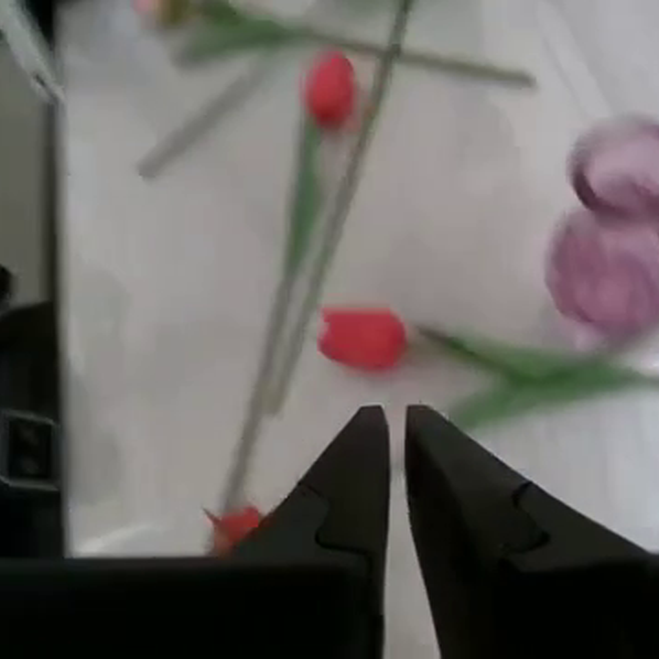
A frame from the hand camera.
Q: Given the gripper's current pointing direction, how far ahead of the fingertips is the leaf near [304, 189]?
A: Roughly 28.8 centimetres
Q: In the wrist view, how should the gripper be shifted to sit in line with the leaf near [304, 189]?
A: Left by 3.3 centimetres, up by 0.9 centimetres
